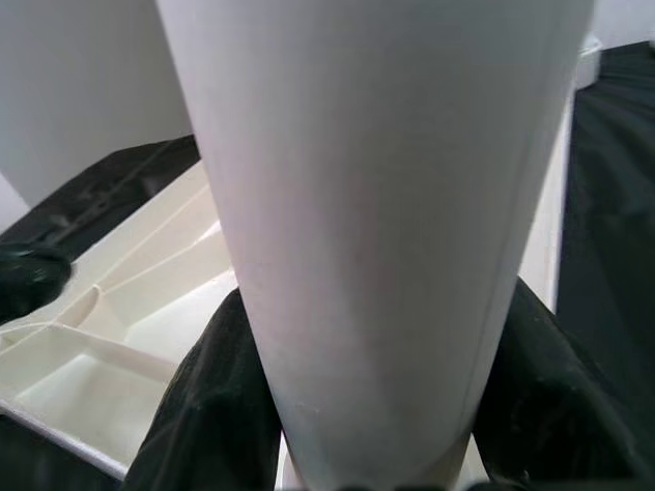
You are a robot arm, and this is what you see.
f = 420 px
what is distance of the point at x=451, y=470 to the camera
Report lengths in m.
0.069 metres.
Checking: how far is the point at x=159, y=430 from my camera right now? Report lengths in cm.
5.8 centimetres.
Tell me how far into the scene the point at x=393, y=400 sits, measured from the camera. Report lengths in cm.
5.6 centimetres.
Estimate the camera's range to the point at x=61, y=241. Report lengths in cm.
47.2 centimetres.
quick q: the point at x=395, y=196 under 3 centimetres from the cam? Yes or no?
No.
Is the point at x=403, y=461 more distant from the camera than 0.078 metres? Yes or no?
No.
